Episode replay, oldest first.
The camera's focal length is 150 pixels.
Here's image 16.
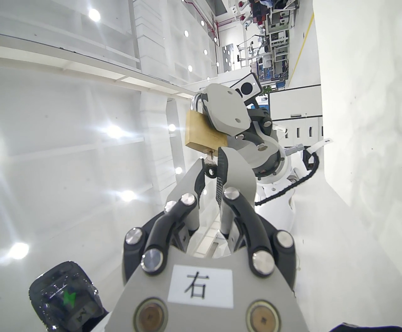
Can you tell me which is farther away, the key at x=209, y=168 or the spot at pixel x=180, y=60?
The spot at pixel x=180, y=60
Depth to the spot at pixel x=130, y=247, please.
0.07 m
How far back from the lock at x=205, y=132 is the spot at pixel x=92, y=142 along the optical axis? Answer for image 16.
2.78 m
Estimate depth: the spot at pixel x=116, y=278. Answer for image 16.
3.17 m
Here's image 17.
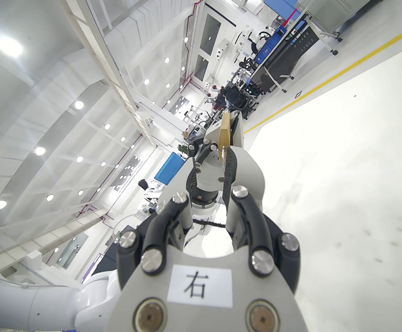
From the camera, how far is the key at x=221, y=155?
0.16 m
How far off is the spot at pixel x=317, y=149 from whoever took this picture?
0.32 m
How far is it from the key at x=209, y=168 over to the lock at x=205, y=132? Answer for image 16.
0.04 m
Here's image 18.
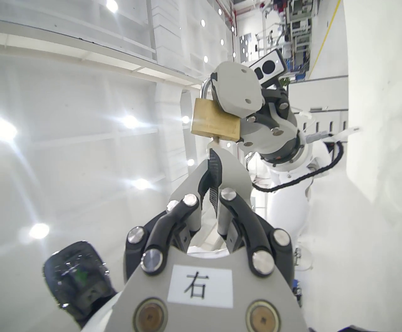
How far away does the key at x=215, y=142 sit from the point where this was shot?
0.14 m
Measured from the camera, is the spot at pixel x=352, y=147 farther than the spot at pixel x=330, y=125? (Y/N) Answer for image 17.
N
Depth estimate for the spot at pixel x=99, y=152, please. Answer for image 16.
3.04 m
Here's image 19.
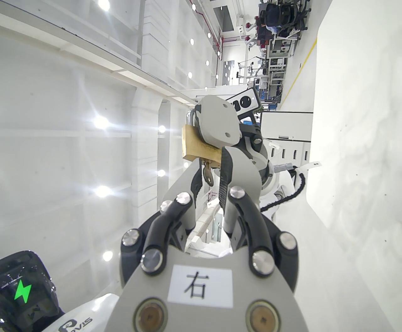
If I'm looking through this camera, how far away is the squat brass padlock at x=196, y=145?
0.15 m
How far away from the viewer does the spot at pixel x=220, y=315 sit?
0.05 m
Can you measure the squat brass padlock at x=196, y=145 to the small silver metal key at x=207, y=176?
0.03 m
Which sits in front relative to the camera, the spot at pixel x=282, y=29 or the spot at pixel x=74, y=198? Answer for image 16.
The spot at pixel x=74, y=198
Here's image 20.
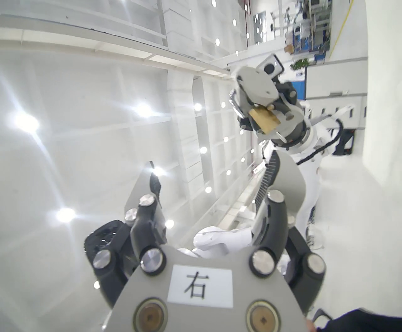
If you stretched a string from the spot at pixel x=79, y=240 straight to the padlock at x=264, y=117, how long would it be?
3.91 m
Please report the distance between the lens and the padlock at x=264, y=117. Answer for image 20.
0.21 m
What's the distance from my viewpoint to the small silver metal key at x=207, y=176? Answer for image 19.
0.14 m
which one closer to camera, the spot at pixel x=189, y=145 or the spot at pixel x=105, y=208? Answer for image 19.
The spot at pixel x=189, y=145
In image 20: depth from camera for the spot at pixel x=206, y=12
4.78 m
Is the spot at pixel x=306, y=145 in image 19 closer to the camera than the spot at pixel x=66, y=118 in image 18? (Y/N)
Y
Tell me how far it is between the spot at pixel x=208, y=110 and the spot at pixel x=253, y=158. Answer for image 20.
4.02 m
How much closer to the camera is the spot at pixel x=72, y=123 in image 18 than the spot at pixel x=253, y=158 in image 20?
5.30 m
